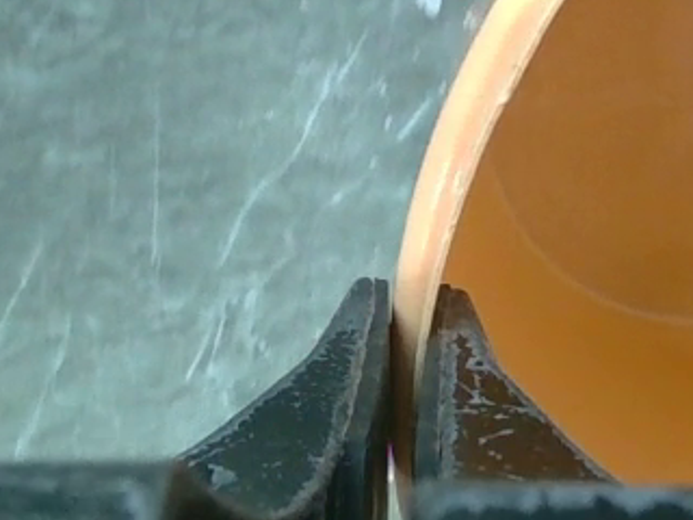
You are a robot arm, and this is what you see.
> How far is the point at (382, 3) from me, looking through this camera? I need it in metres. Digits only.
0.45
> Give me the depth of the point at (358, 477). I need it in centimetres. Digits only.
8
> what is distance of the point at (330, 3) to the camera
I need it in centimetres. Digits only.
46
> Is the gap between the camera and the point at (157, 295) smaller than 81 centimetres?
Yes.
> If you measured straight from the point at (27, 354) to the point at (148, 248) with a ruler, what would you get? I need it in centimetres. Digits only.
8
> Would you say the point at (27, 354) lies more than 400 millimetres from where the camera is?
Yes.
